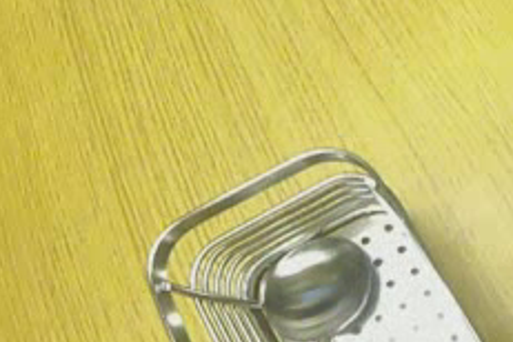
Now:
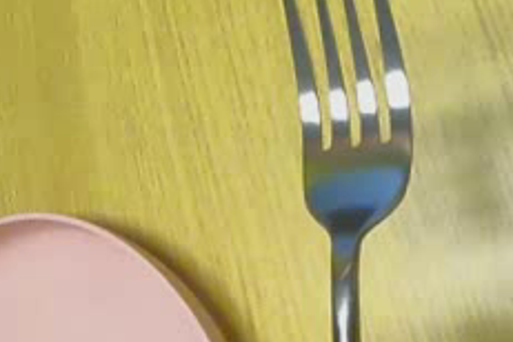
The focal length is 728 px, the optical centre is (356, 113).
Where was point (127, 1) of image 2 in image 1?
out of view
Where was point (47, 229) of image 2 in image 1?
out of view
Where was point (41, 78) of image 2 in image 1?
out of view
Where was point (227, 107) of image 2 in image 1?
out of view
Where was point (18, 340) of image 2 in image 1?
out of view
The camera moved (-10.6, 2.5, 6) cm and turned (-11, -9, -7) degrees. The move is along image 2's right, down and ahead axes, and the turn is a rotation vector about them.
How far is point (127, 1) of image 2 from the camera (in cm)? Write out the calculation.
Same point in image 1: out of view, so can't triangulate
Estimated depth: about 34.0 cm
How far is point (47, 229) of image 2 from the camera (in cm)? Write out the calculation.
Same point in image 1: out of view, so can't triangulate
Estimated depth: about 29.0 cm
